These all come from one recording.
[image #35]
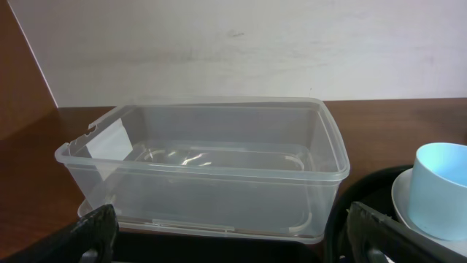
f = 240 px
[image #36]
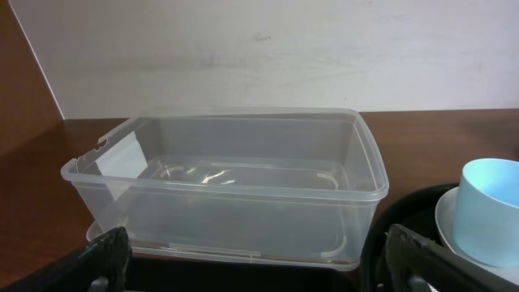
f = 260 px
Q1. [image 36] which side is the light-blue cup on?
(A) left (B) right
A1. (B)

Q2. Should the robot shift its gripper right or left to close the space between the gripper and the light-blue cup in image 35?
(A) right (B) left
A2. (A)

